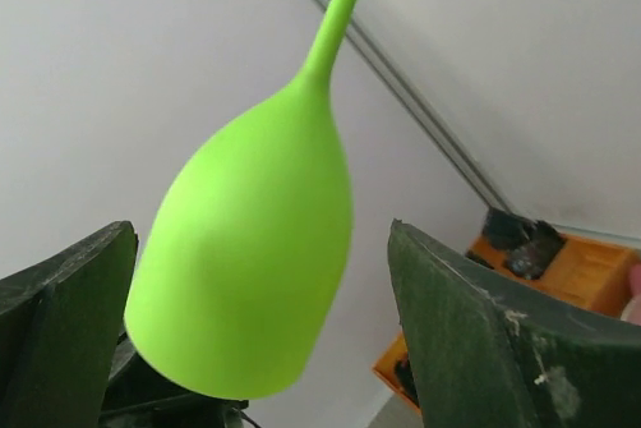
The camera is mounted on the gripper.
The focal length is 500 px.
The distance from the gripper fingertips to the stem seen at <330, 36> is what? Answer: The gap is 7.4cm.
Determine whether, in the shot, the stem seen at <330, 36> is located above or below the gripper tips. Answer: The stem seen at <330, 36> appears above the gripper tips in the shot.
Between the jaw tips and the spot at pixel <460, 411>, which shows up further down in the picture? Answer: The spot at pixel <460, 411> is further down in the picture.
